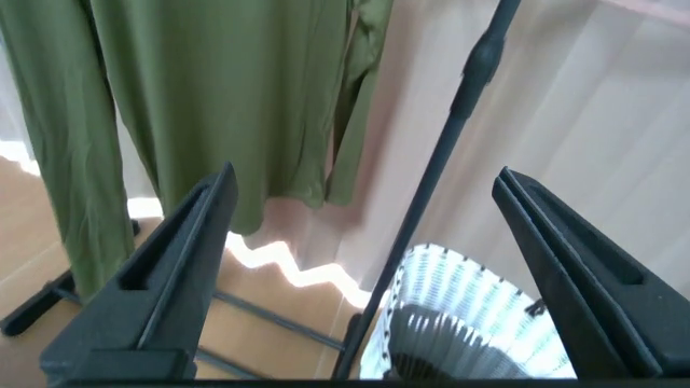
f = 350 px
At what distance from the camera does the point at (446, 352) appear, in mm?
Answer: About 737 mm.
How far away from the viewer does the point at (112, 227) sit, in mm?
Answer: The depth is 496 mm.
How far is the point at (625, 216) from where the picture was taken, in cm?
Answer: Around 79.8 cm.
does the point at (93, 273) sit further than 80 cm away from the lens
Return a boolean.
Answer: false
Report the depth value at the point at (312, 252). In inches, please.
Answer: Estimated at 41.6 in.
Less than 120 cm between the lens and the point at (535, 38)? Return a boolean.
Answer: true
